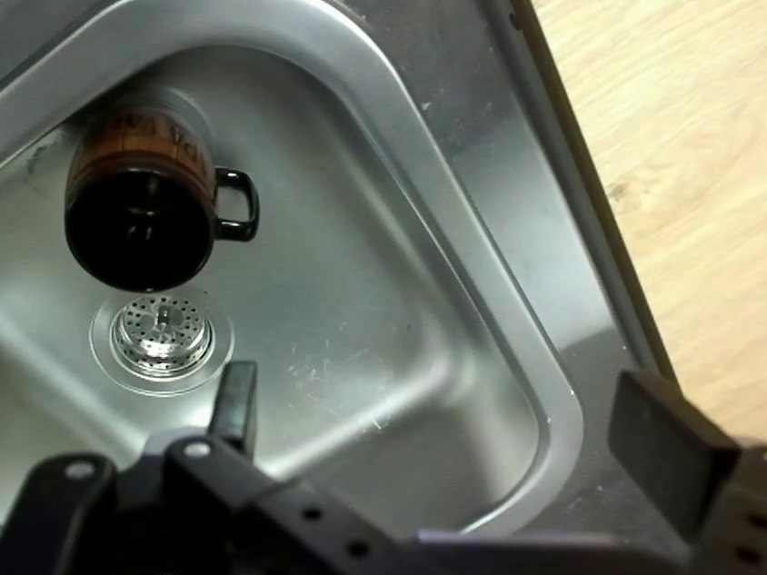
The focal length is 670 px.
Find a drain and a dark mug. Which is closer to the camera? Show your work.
Drain: at (164, 334), depth ≈ 58.0 cm
Dark mug: at (143, 223), depth ≈ 40.1 cm
Compare the depths: 40.1 < 58.0
Closer: dark mug
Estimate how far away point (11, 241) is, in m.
0.500
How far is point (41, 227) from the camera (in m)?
0.500
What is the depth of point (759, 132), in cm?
38.0
